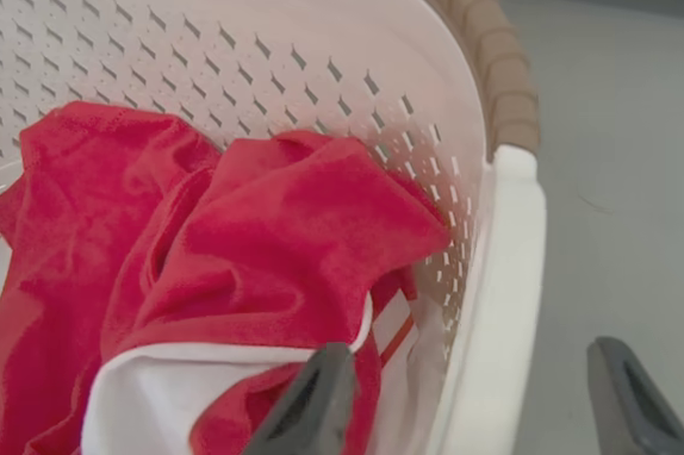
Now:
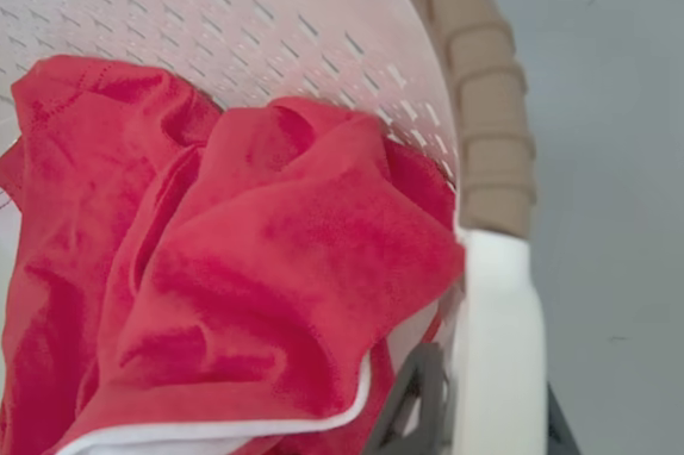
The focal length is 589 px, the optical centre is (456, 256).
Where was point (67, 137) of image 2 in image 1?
moved
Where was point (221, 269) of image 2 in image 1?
moved
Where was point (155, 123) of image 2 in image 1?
moved
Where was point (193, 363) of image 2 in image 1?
moved
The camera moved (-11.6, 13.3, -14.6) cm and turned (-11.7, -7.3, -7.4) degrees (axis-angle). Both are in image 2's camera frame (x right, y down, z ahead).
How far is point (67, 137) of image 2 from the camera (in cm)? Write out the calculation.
In image 1: it moved, so can't triangulate
Estimated depth ≈ 19.2 cm
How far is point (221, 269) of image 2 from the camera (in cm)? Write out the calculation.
In image 1: it moved, so can't triangulate
Estimated depth ≈ 13.0 cm
